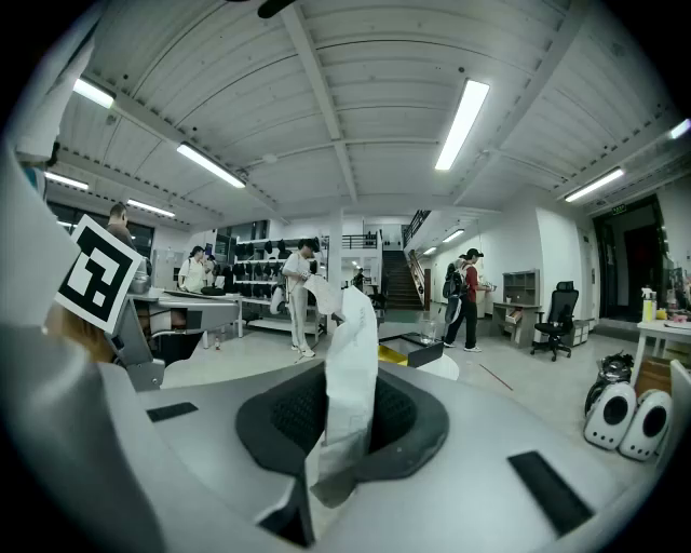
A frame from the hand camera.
**Question:** the spot at pixel (371, 129) vs the box at (417, 352), which is further away
**Answer:** The spot at pixel (371, 129)

**Question:** How far away does the spot at pixel (336, 208) sit from the point where this was shot?
**Answer:** 3.23 m

**Question:** Judging from the image, how far is the box at (417, 352) from the spot at pixel (332, 204)?
**Answer:** 3.26 m

**Question:** How far does the camera sit from the spot at pixel (415, 169)?
**Answer:** 2.21 m

**Question:** Straight-line distance, the spot at pixel (415, 169) to the spot at pixel (393, 178)?
**Answer:** 0.42 m

**Question:** What's the distance from my viewpoint to the spot at pixel (393, 178)?
**Answer:** 2.54 m

**Question:** Let me know the depth of the spot at pixel (379, 174).
**Answer:** 2.46 m

